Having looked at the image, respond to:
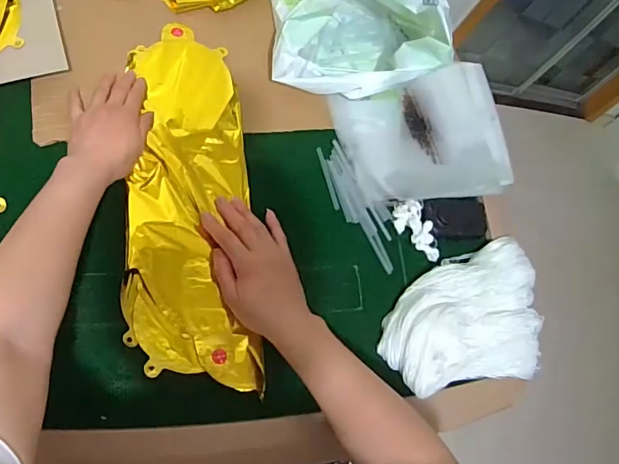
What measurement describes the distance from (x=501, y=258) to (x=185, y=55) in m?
0.490

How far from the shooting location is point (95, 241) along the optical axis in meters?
0.462

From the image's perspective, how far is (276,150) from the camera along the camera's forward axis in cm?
57.9

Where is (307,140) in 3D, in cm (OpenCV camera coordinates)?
(-0.1, -11.2, 59.8)

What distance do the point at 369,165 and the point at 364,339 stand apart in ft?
0.703

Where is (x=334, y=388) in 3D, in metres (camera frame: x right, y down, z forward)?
(0.028, 0.141, 0.434)

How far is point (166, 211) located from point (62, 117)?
162 millimetres

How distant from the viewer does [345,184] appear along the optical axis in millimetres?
595

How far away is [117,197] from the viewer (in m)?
0.485

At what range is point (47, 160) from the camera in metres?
0.465

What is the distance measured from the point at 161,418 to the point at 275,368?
0.420ft

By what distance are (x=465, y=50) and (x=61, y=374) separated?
6.719 feet

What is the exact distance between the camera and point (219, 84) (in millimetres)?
566

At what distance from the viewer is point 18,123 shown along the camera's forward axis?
1.527 feet

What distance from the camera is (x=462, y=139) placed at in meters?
0.676

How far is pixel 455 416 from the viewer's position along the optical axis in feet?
5.176

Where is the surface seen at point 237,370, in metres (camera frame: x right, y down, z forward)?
(-0.069, 0.139, 0.475)
